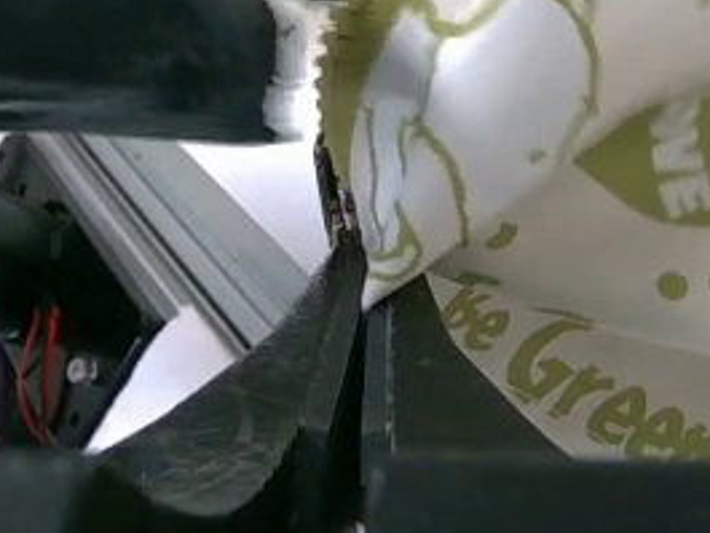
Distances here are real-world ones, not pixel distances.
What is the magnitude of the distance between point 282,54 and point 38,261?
41.1 centimetres

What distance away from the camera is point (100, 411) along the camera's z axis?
45.2cm

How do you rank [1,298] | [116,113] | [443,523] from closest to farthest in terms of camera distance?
[443,523] < [116,113] < [1,298]

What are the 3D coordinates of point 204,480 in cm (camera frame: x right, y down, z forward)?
(-1.0, 1.4, 7.4)

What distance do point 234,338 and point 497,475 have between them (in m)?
0.373

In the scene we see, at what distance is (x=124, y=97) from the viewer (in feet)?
0.348

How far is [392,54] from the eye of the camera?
0.118 meters

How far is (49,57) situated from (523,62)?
2.01 inches

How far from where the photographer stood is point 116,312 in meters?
0.464

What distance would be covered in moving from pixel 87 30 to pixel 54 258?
1.321 ft

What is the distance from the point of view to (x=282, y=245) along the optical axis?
1.314ft

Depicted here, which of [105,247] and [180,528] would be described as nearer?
[180,528]

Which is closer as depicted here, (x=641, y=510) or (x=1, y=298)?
(x=641, y=510)

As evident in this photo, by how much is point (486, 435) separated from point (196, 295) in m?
0.351

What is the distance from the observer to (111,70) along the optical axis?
0.349 feet

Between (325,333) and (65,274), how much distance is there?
0.404m

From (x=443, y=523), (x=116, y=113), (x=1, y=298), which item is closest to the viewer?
(x=443, y=523)

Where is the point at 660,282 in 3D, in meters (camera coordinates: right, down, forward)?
(0.044, 0.002, 0.150)

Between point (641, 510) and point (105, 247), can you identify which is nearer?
point (641, 510)

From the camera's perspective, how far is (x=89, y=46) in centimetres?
10.7

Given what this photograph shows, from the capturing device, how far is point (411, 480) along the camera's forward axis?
0.116 feet

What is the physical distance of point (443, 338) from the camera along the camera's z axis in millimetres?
110

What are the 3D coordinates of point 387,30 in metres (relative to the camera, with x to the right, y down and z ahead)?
(0.004, -0.027, 0.118)
